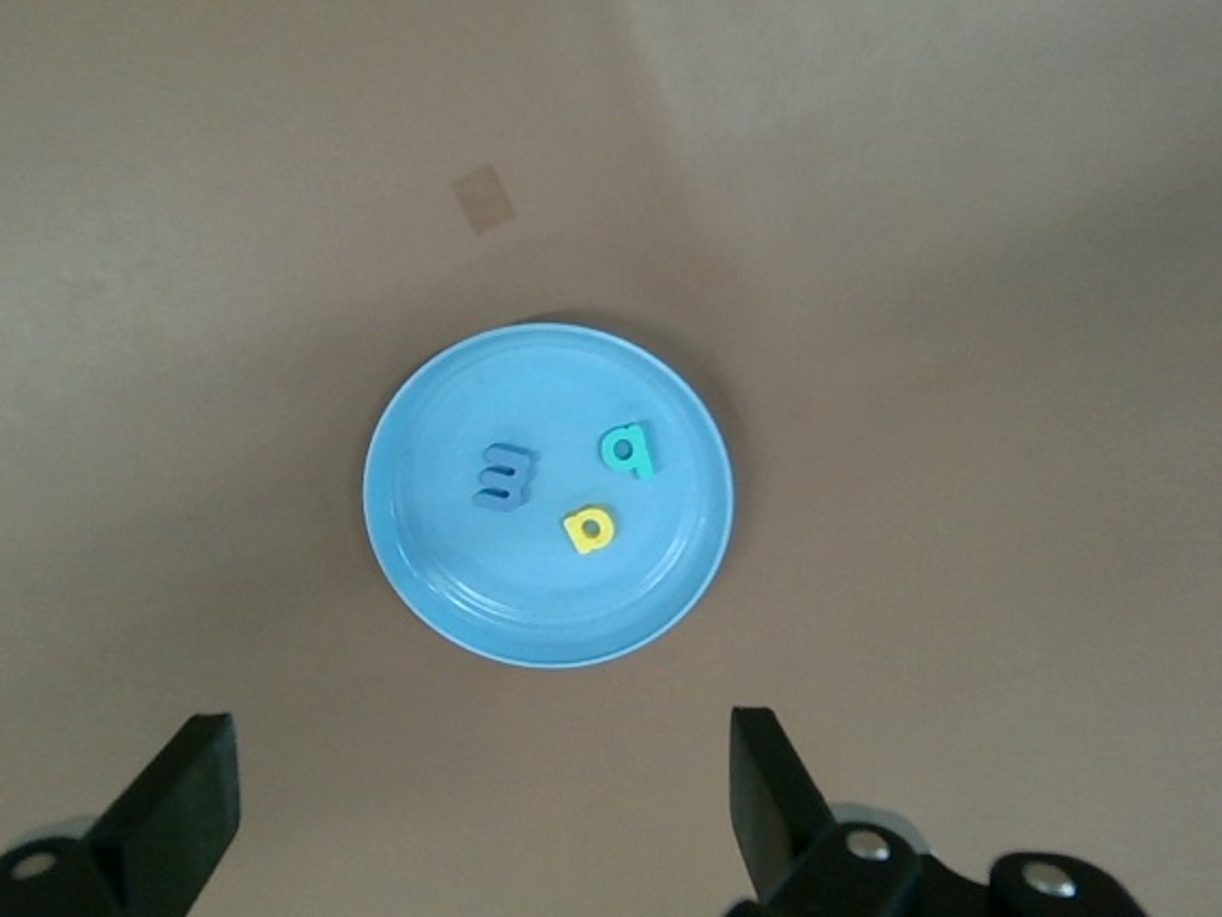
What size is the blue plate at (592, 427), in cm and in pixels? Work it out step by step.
Actual size ≈ 19.8 cm
Edges: (364, 495), (732, 495)
Size in pixels = 732 − 364 = 368 px
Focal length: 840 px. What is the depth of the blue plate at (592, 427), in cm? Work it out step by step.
Depth = focal length × actual size ÷ size in pixels = 840 × 19.8 ÷ 368 = 45.2 cm
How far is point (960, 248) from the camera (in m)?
0.424
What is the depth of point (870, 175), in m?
0.417
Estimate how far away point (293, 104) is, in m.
0.421
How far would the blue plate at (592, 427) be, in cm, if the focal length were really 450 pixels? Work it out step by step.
Depth = focal length × actual size ÷ size in pixels = 450 × 19.8 ÷ 368 = 24.2 cm
